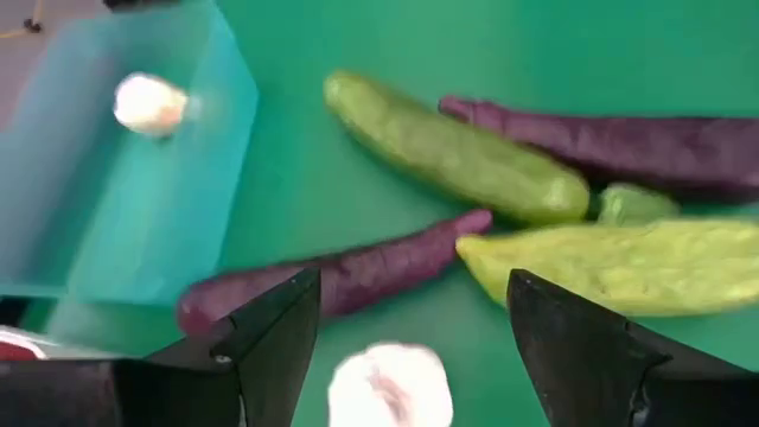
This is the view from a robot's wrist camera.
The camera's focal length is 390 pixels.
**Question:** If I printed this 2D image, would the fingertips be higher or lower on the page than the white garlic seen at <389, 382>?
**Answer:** higher

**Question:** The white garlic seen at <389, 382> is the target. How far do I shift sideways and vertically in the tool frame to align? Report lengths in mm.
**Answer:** left by 7 mm, then down by 67 mm

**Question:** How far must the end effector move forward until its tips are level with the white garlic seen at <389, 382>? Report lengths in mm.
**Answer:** 34 mm

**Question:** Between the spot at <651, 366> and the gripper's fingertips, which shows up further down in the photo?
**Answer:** the spot at <651, 366>

